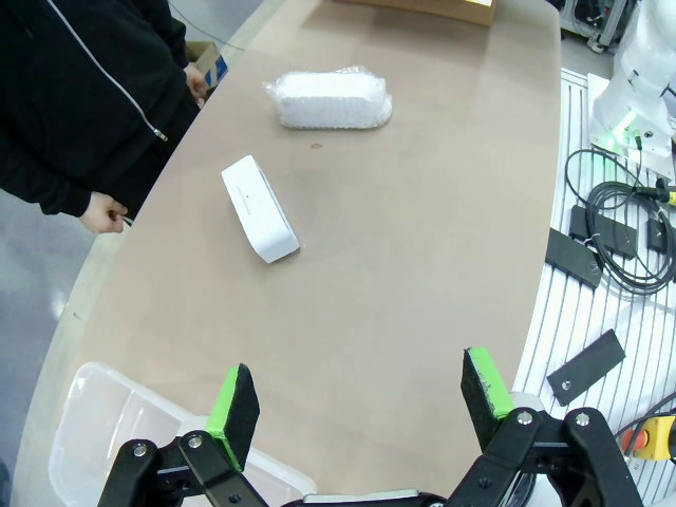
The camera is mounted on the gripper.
* **point 436,93 distance from viewpoint:** 22.3in
* **spatial distance point 361,55 to the bare clock near 262,208:** 14.6in
* **farther item, the bare clock near 262,208 vs point 593,42:** point 593,42
* **depth reading for point 584,354:** 20.5in
* **distance from camera to the wrapped clock near 329,99:** 19.7in
